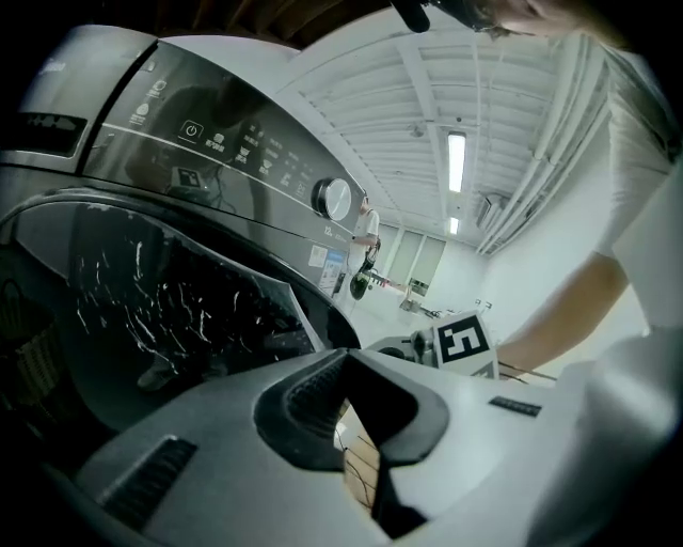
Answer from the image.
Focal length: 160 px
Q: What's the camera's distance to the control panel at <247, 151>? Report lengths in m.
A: 0.12
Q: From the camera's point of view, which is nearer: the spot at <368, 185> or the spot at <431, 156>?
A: spot at <431, 156>
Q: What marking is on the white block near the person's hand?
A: It has a black-and-white square marker pattern printed on it.
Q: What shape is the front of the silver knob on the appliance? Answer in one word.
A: Round
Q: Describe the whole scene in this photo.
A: A fisheye view shows the front of a dark grey appliance, which looks like a washing machine, with a control panel and a dark glossy door. A person's arm in a light sleeve is close by on the right. Behind them is a bright white room with ceiling lights and another person standing in the background.
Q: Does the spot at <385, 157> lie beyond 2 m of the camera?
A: Yes.
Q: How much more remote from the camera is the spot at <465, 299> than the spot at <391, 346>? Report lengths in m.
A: 4.04
